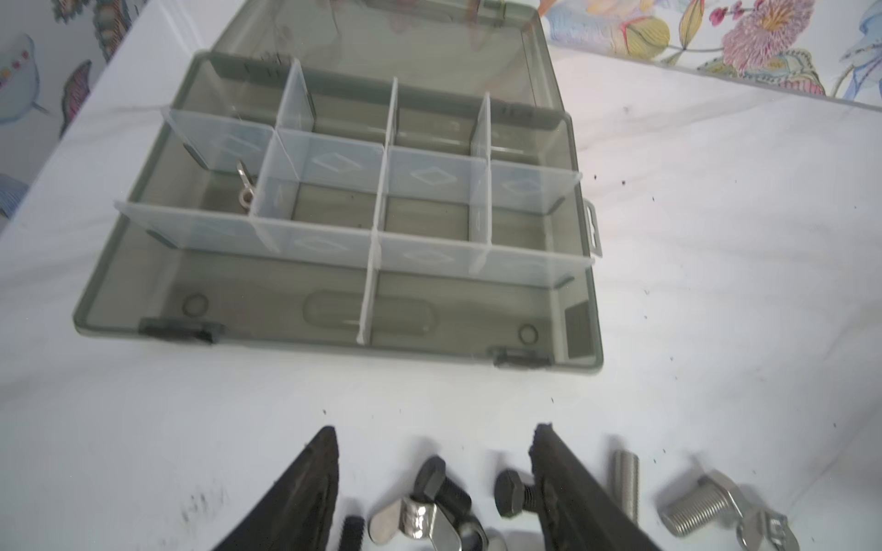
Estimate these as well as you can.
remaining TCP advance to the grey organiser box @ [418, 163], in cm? About 17.2 centimeters
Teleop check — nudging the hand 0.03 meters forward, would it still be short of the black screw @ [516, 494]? Yep
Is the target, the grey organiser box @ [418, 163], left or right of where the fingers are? Left
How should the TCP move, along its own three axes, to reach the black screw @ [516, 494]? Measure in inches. Right 1.9 inches, down 4.2 inches, forward 1.8 inches
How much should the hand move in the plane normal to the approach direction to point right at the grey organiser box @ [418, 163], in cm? Left 1.0 centimeters, up 5.0 centimeters
